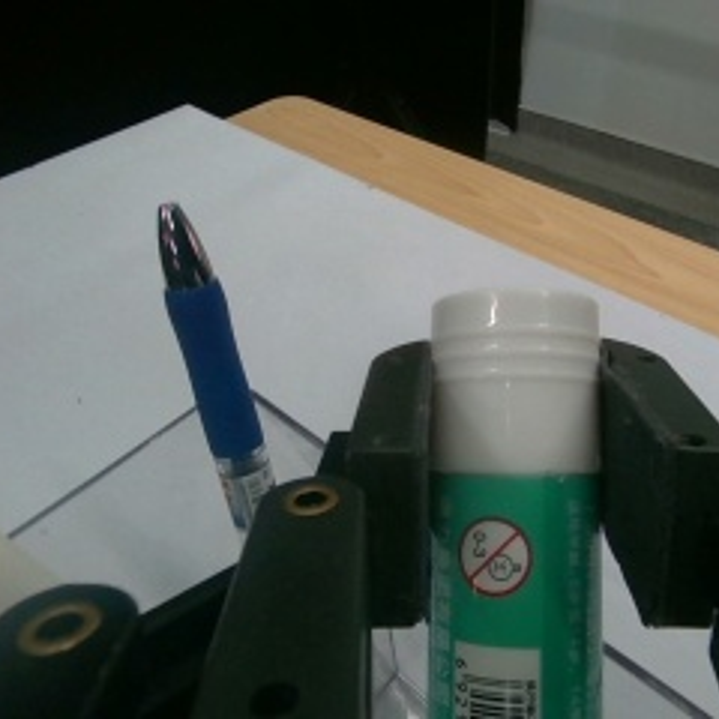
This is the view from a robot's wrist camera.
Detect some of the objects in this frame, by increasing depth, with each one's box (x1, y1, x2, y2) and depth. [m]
1. white plastic cap: [431, 288, 599, 473]; 0.106 m
2. blue pen: [159, 204, 276, 530]; 0.129 m

